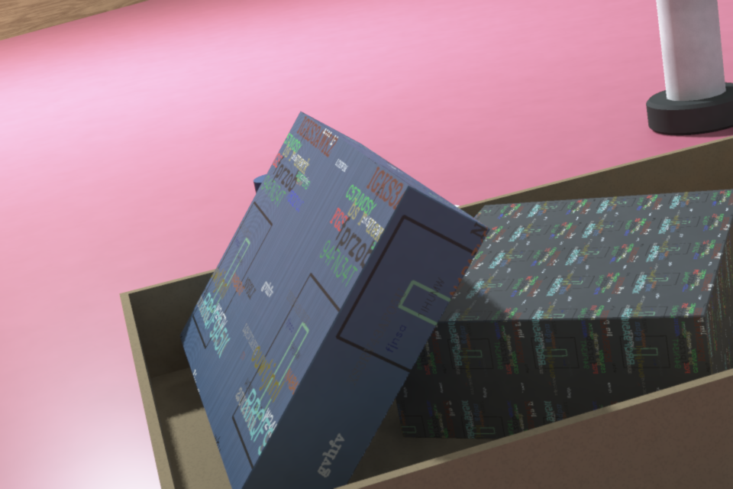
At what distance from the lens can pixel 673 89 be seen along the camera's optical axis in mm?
1347

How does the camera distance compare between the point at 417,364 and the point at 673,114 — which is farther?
the point at 673,114

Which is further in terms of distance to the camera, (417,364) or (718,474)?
(417,364)

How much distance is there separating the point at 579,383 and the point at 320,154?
0.233 meters

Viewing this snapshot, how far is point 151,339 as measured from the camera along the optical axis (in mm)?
921

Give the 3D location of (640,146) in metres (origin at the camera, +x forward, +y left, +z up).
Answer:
(1.325, -0.308, 0.110)

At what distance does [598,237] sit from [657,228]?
0.040 metres

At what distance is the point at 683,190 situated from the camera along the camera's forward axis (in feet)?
3.314

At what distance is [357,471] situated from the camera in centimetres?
72.2

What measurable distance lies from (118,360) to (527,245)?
37.5 centimetres

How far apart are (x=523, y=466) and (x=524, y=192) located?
16.82 inches

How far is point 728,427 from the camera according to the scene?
602 millimetres

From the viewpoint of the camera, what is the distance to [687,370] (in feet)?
2.183

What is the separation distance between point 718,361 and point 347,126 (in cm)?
108.5

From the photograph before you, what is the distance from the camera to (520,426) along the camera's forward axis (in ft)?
2.356

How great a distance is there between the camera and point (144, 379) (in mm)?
734

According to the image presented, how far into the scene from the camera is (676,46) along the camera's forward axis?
1.324 metres

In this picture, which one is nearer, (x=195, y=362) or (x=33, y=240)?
(x=195, y=362)

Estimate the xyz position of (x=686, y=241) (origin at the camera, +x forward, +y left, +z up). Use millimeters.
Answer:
(768, -208, 2)

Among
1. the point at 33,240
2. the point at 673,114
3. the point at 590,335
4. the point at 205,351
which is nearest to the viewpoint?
the point at 590,335

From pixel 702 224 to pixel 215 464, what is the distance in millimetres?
361

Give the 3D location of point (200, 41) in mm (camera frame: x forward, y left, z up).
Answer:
(3122, 441, 538)

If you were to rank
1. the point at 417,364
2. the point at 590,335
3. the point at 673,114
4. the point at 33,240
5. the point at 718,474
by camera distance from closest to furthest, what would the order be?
1. the point at 718,474
2. the point at 590,335
3. the point at 417,364
4. the point at 673,114
5. the point at 33,240
